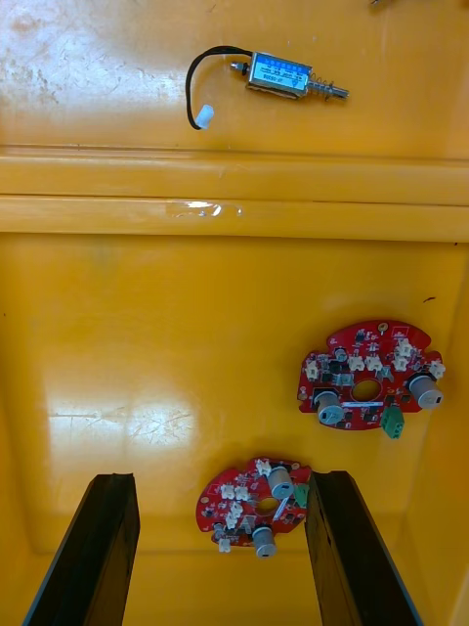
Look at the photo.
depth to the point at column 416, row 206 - 0.159 metres.
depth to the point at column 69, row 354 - 0.249 metres.
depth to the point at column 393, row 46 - 0.194 metres.
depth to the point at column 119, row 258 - 0.228 metres.
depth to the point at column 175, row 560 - 0.311 metres.
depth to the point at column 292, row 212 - 0.159 metres.
